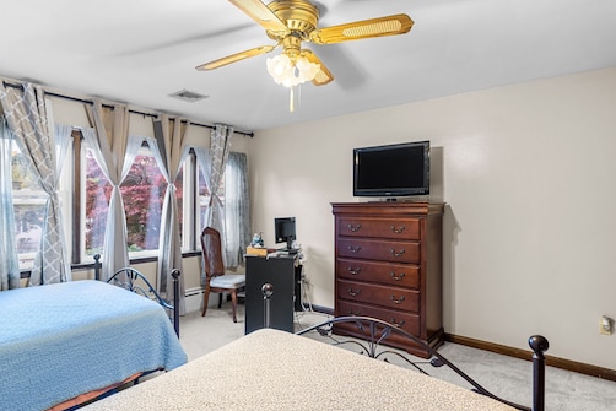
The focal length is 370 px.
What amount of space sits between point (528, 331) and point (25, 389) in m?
3.73

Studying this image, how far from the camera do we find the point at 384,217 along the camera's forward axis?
358 centimetres

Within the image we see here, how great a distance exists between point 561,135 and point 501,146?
0.44m

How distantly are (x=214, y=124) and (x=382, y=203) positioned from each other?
244cm

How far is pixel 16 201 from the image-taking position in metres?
3.12

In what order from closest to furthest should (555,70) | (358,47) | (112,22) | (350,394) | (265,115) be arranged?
(350,394)
(112,22)
(358,47)
(555,70)
(265,115)

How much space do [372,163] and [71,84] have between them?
295 cm

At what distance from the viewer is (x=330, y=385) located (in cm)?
139

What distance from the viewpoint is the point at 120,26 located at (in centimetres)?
214

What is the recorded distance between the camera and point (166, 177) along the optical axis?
13.9 feet

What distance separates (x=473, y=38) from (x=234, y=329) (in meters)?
3.35

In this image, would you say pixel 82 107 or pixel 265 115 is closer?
pixel 82 107

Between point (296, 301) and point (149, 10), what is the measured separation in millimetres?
3622

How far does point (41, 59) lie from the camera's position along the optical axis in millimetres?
2595

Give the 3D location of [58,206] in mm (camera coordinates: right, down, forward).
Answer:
(-2254, 11, 3218)

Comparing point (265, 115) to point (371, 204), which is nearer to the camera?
point (371, 204)

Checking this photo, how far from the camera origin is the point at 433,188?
391 cm

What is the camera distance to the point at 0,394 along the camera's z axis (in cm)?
172

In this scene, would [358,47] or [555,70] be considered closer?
[358,47]

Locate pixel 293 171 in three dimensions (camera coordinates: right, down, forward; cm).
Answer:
(-20, -45, 491)

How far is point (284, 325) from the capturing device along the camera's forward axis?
143 inches

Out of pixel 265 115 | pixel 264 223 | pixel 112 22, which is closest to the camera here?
pixel 112 22

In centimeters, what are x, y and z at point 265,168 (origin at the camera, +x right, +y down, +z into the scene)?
(-61, -52, 520)
